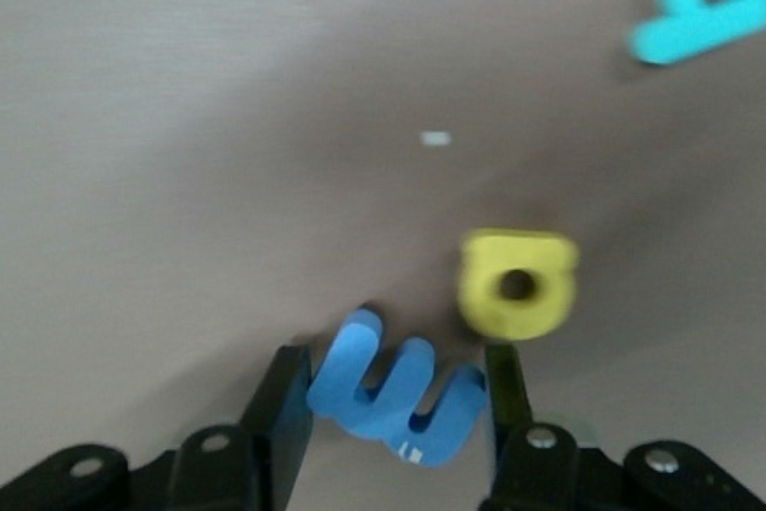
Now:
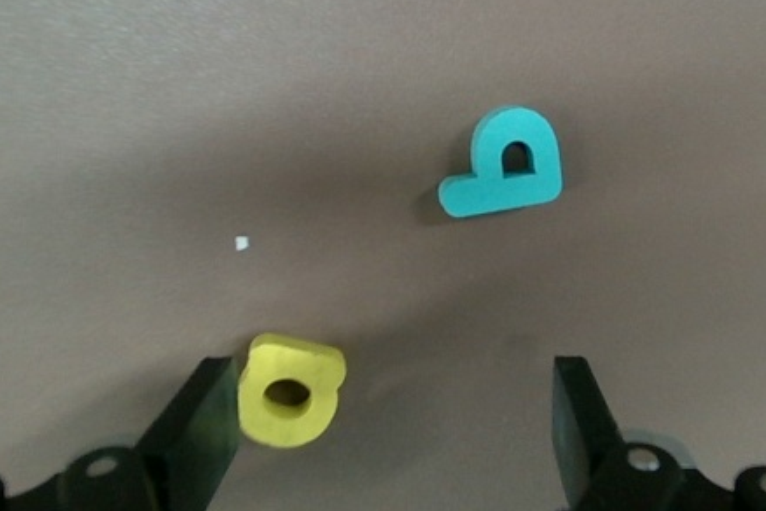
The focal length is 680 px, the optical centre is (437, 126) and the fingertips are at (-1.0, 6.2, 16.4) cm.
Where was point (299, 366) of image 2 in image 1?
[526, 254]
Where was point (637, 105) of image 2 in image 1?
out of view
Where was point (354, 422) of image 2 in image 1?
[593, 305]
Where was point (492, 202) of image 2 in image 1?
[699, 39]
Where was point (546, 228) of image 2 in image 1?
out of view
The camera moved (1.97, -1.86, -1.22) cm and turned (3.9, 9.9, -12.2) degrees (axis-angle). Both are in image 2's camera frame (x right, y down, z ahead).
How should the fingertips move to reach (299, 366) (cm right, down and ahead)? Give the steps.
Match in image 1: (526, 254)
Lens distortion: small
Corrected for the turn = (526, 254) rotated by (-3.9, -9.9, 12.2) degrees = (375, 305)
Shift in x = 375 - 299 = 76 px
Pixels from centre = 375 - 437 = -62 px
Depth = (focal length * move right - pixels from centre * move ahead) / shift = (680 * 1.97 - (-62) * (-1.22)) / 76 = (1339.6 - 75.64) / 76 = 1263.96 / 76 = 16.6 cm
Right of the camera = (x - centre x) * depth / focal length = (299 - 437) * 16.6 / 680 = -3.4 cm
Down from the camera = (y - centre y) * depth / focal length = (366 - 126) * 16.6 / 680 = 5.9 cm
Offset = (right, down, depth) - fingertips = (-3.4, 5.9, 16.6) - (-1.0, 6.2, 16.4) = (-2.4, -0.3, 0.2) cm
Between the fingers? maybe
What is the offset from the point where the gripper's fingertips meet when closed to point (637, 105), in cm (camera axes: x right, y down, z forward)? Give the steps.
Match in image 1: out of view, so can't triangulate
Depth by eye ≈ 18.7 cm
Right of the camera = (x - centre x) * depth / focal length = (637 - 437) * 18.7 / 680 = 5.5 cm
Down from the camera = (y - centre y) * depth / focal length = (105 - 126) * 18.7 / 680 = -0.6 cm
Offset = (right, down, depth) - fingertips = (5.5, -0.6, 18.7) - (-1.0, 6.2, 16.4) = (6.5, -6.8, 2.3) cm
Between the fingers? no
